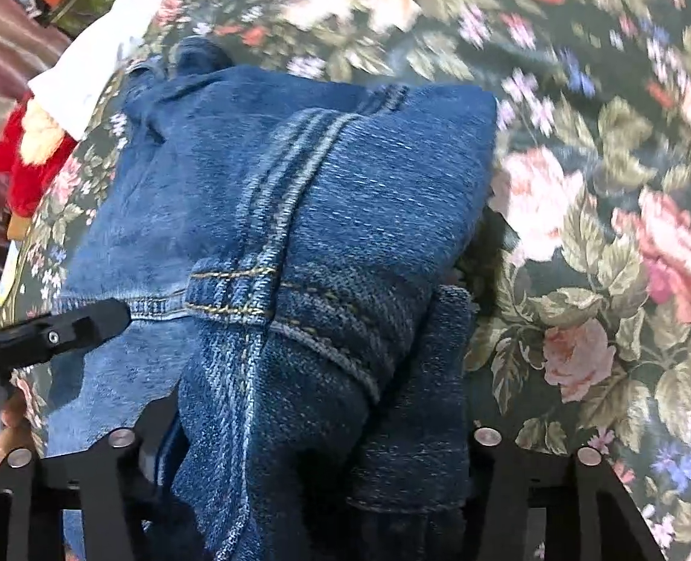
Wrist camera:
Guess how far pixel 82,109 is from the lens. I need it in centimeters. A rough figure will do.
43 centimeters

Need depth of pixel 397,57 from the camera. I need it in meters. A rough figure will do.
0.15 meters

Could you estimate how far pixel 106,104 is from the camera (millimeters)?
366 millimeters

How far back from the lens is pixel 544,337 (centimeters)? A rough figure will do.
14 centimeters

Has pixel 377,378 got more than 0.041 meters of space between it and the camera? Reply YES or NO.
YES

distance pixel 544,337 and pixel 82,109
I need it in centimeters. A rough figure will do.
64 centimeters

